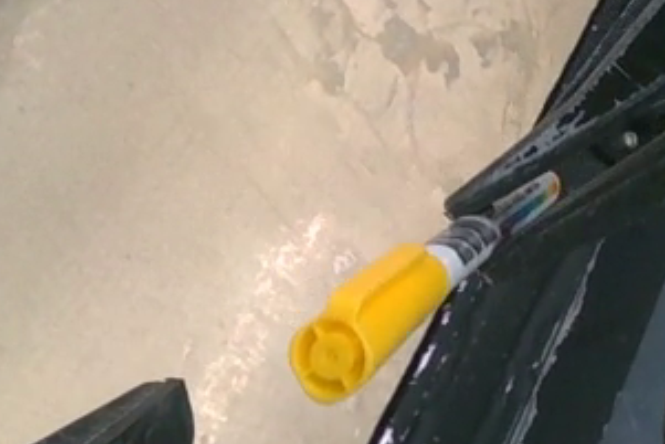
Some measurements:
- I'm curious how wide the yellow cap at (392,297) is. Tell me briefly.
- Maybe 1.2 cm.
- What's the distance from my viewpoint to the yellow cap at (392,297)? Tell me briefly.
- It's 14.4 cm away.
